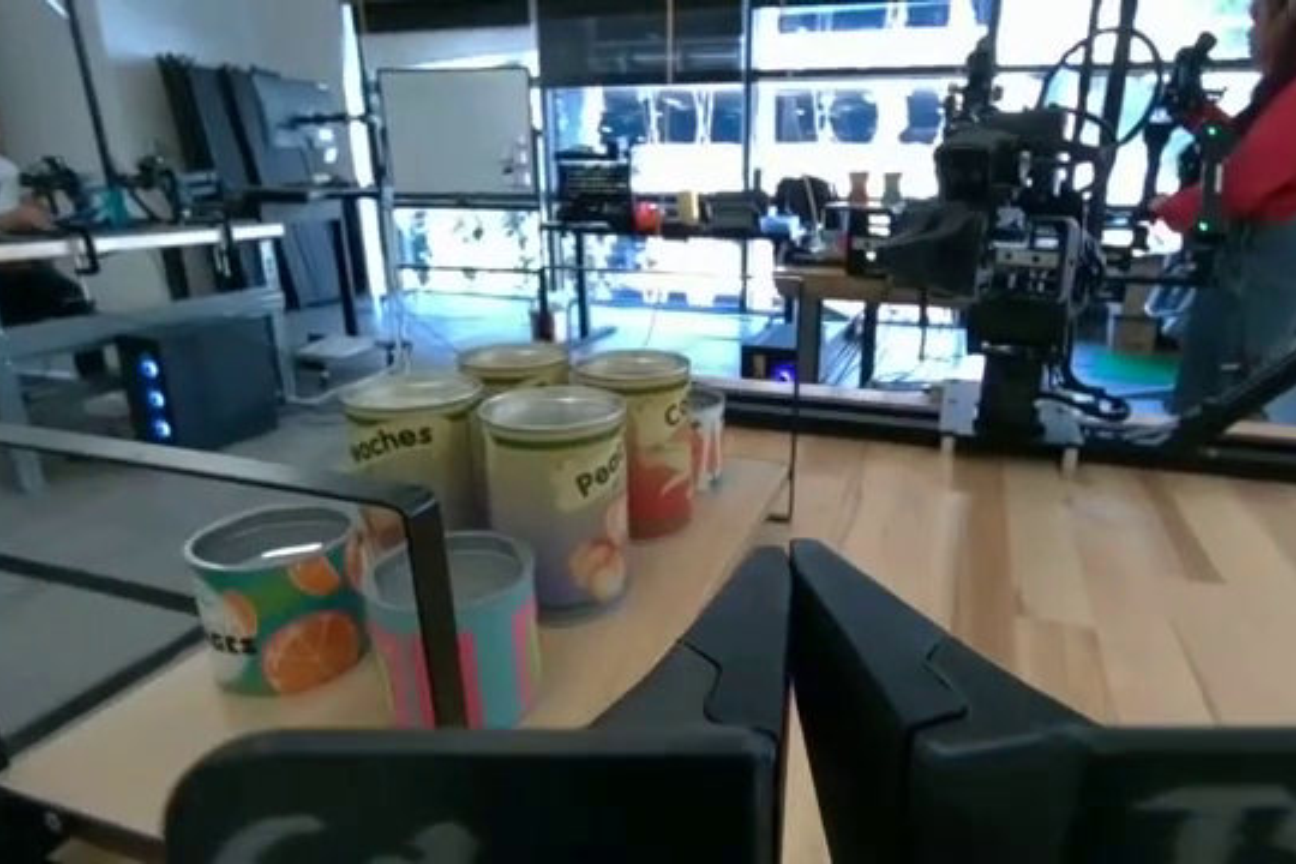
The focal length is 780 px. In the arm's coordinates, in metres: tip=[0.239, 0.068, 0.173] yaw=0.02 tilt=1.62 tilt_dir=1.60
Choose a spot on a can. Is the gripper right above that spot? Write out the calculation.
Can: at (274, 560)
Where the gripper would land: below the image
Gap right in the image: about -0.180 m
Gap up in the image: about 0.173 m
Image right, in the arm's axes = (cos(yaw), sin(yaw)) = (cos(0.02), sin(0.02)) = (1.000, 0.020)
Image up, in the arm's axes = (-sin(yaw), cos(yaw)) = (-0.020, 1.000)
Move = gap right * image right + gap up * image up = -0.180 * (1.000, 0.020) + 0.173 * (-0.020, 1.000) = (-0.183, 0.169) m
Goal = tip + move = (0.239, 0.068) + (-0.183, 0.169) = (0.056, 0.237) m
Length of the move = sqrt((-0.183)^2 + 0.169^2) = 0.249 m
Lined up (within 0.02 m)? 0.249 >= 0.02, so no
